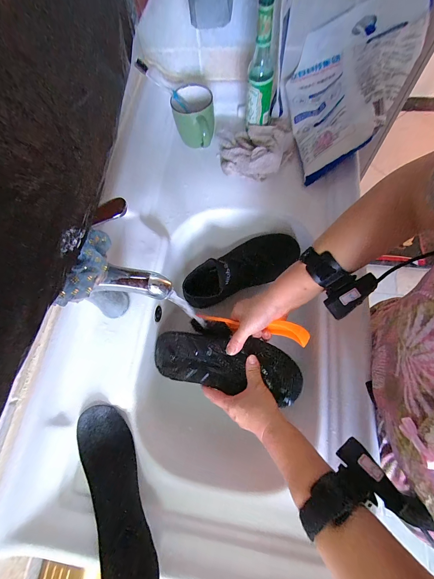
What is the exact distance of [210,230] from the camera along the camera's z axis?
570mm

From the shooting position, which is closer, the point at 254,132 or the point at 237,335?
the point at 237,335

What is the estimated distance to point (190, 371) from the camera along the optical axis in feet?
1.391

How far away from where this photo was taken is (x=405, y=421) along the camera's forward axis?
19.6 cm

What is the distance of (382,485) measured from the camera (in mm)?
258

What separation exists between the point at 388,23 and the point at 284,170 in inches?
14.71

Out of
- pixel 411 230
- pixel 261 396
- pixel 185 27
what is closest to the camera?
pixel 411 230

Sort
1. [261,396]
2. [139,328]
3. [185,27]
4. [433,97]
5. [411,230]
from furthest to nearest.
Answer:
[433,97] → [185,27] → [139,328] → [261,396] → [411,230]

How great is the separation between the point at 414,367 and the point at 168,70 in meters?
0.731

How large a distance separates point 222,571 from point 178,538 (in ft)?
0.204

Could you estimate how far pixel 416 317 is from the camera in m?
0.212

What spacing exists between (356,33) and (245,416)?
2.378 feet

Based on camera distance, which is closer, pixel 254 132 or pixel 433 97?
pixel 254 132

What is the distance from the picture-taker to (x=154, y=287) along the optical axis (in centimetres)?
31.4

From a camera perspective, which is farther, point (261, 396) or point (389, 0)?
point (389, 0)

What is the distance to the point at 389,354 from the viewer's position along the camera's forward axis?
0.856 feet

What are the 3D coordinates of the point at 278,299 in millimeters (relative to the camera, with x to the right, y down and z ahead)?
(87, 14, 364)

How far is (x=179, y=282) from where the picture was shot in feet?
1.872

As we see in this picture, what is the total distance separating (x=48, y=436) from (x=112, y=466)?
0.098m

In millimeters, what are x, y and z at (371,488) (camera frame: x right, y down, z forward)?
(160, 206, 260)

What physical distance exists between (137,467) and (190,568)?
132mm

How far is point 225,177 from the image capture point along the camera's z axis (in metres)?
0.567

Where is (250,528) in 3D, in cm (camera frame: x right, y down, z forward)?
(4.5, 31.5, 33.0)
